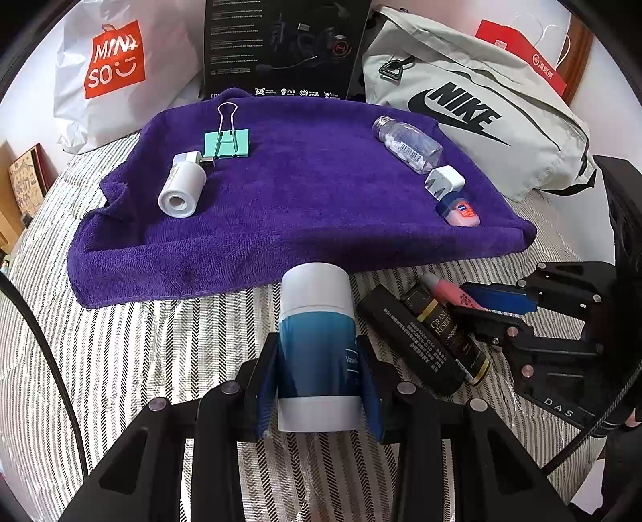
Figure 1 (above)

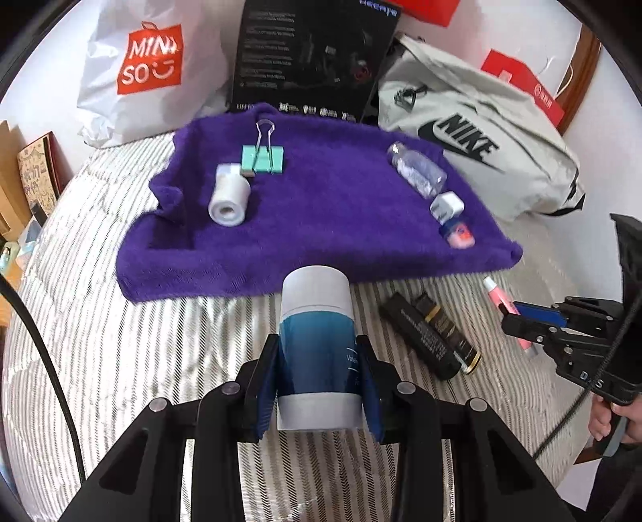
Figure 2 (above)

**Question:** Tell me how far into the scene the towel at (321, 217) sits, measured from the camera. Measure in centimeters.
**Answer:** 20.9 centimetres

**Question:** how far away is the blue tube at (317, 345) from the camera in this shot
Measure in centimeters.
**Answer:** 9.4 centimetres

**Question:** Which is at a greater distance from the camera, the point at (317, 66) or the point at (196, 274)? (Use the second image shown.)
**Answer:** the point at (317, 66)

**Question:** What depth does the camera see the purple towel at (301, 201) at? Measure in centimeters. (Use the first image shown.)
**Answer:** 17.4 centimetres

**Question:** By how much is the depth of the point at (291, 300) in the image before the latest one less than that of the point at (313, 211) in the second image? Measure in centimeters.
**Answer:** 10.4 centimetres

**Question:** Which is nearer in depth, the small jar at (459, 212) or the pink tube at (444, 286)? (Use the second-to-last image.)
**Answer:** the pink tube

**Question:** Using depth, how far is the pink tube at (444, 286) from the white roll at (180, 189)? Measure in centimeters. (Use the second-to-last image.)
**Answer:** 18.2 centimetres

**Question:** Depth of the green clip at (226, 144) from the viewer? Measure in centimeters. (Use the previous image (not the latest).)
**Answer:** 18.6 centimetres

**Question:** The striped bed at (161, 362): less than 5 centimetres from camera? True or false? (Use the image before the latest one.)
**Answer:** false

